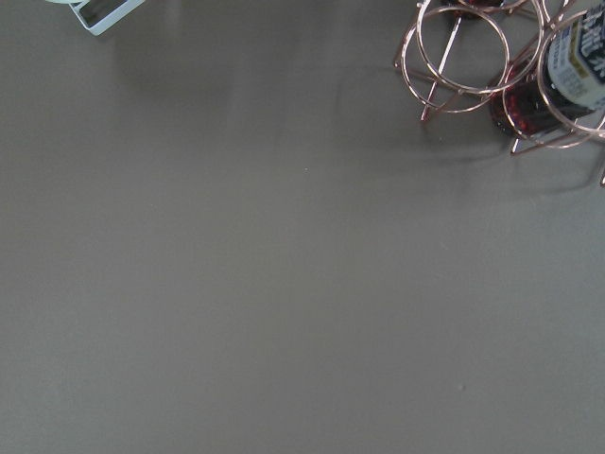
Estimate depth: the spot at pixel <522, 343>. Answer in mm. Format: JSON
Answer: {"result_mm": 428}
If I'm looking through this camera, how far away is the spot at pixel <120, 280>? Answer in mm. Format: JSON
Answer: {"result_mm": 440}
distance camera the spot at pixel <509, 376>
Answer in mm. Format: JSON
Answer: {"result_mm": 428}
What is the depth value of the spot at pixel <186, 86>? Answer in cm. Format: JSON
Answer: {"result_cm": 43.7}
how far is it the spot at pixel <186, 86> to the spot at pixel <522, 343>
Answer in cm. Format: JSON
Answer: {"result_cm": 41.6}
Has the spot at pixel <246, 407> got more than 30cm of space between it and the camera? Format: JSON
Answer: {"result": true}
